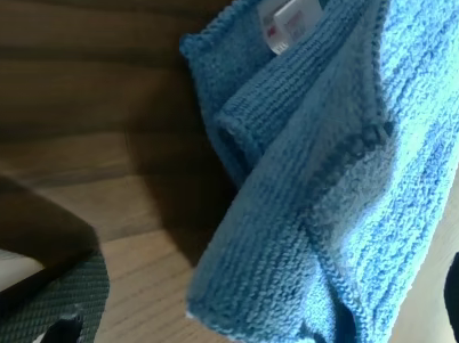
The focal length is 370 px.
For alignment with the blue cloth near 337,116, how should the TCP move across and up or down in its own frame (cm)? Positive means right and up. [1.7, 3.6]
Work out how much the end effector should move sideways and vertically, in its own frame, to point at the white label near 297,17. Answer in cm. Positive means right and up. [0.8, 5.5]
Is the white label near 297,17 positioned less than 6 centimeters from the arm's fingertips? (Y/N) N
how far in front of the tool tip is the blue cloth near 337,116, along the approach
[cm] 1.6
